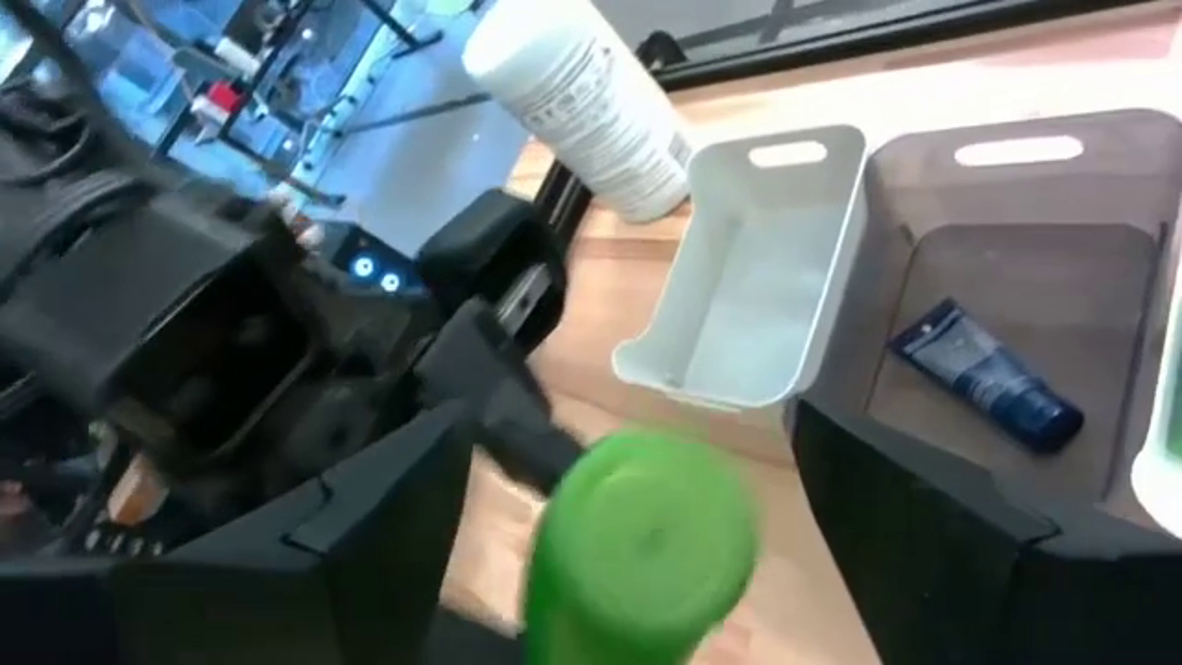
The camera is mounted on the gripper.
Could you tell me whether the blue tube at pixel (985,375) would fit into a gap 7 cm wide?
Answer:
Yes.
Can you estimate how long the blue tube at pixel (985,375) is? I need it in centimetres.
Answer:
10 cm.
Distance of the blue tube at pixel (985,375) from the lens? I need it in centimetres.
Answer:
31 cm.
